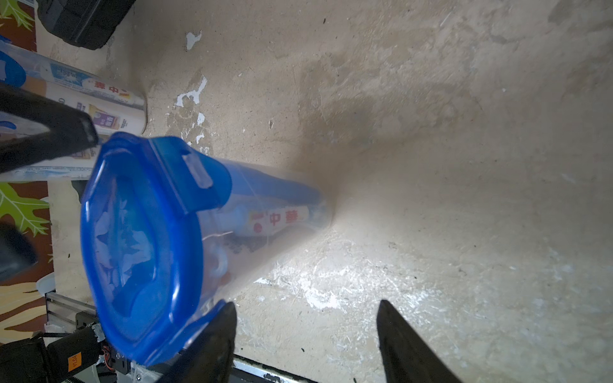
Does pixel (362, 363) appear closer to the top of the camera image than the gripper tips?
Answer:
No.
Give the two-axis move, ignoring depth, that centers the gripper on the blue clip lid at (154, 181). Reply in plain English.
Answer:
Needs 2.0 inches left and 2.3 inches up to point at the blue clip lid at (154, 181).
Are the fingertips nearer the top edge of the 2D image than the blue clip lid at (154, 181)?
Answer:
No.
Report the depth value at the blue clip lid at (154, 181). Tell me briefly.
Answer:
Estimated at 2.9 inches.
